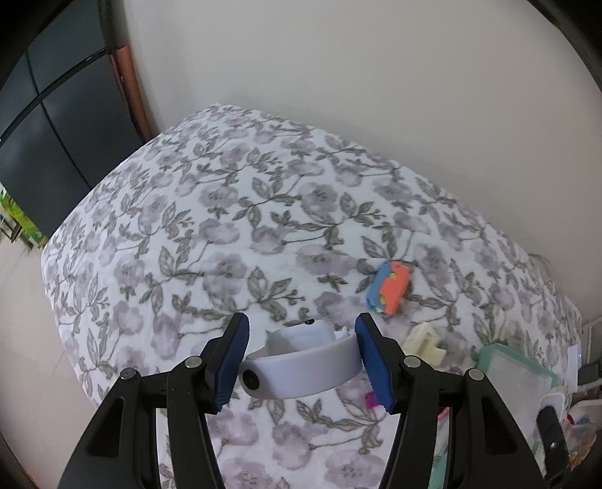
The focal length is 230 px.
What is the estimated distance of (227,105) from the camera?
0.563m

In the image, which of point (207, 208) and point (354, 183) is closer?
point (207, 208)

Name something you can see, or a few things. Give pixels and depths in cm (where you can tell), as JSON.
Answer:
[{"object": "box", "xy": [516, 365]}, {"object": "cream hair clip", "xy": [423, 342], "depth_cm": 23.0}, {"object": "floral blanket", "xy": [225, 240], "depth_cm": 32.5}, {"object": "white wristband", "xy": [301, 370], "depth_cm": 8.1}, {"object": "dark door", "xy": [60, 129]}, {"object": "orange-and-blue toy", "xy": [389, 287], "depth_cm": 27.1}]

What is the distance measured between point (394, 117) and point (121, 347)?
0.623m

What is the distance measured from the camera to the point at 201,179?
0.392m

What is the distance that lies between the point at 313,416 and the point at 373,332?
0.629ft

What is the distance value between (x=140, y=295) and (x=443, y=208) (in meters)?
0.528

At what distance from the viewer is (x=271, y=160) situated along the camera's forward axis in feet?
1.367

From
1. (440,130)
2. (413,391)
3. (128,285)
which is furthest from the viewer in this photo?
(440,130)

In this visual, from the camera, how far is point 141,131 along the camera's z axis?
3.440 ft

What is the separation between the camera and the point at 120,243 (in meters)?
0.323

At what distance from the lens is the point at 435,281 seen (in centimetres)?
29.4

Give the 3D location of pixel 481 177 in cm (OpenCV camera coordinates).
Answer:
(36.2, -16.1, 33.3)

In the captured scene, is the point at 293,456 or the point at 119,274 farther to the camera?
the point at 119,274

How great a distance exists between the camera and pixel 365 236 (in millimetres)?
329

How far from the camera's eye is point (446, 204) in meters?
0.369

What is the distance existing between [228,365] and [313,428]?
204 millimetres

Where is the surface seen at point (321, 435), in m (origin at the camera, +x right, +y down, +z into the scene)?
(0.024, 0.198, 0.203)
